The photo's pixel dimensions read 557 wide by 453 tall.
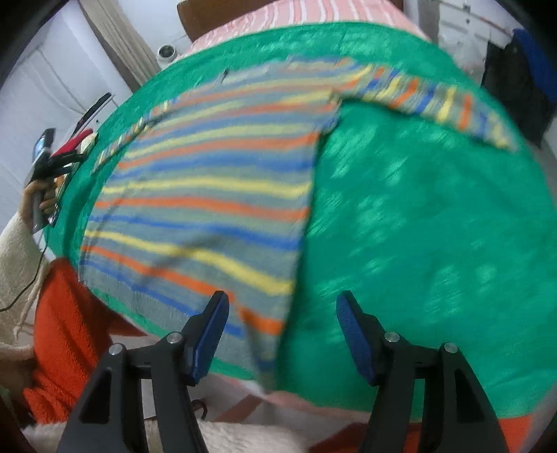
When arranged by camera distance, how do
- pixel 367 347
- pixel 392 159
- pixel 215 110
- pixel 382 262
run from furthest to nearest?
pixel 215 110 → pixel 392 159 → pixel 382 262 → pixel 367 347

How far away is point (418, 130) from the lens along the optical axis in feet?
0.555

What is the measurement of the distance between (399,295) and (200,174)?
21.4 centimetres

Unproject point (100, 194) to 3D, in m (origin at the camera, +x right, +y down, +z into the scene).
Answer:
(-0.334, -0.083, 0.284)

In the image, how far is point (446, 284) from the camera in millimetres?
113

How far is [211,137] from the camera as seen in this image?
240mm

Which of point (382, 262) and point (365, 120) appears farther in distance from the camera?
point (365, 120)

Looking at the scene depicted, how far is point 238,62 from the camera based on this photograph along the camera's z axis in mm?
413

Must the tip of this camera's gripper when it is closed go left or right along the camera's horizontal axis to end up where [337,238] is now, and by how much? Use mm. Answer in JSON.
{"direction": "right", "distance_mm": 38}

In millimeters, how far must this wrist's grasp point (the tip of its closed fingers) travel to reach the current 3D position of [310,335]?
34

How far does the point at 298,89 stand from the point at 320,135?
0.396 ft

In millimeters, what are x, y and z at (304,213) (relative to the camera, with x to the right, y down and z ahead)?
(16, -19, 156)

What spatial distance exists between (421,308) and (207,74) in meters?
0.657

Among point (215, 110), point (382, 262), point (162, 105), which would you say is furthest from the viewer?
point (162, 105)

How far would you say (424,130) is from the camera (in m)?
0.167

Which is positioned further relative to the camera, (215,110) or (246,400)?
(246,400)

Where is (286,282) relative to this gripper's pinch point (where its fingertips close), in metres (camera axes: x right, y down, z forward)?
(0.002, -0.009, 0.007)

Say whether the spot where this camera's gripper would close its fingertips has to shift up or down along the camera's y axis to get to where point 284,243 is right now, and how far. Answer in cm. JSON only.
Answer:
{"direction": "up", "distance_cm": 3.4}

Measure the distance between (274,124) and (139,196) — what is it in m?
0.193

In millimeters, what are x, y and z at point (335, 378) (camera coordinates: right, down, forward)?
(37, 94, 121)

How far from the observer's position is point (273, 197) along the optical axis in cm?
17.2

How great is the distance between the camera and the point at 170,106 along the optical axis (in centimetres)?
36.9

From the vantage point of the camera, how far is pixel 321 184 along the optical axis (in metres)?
0.169

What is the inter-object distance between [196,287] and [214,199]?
0.080 meters

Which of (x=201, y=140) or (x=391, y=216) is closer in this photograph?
(x=391, y=216)

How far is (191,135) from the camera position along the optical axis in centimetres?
26.0

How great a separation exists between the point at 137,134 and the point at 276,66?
0.333 meters
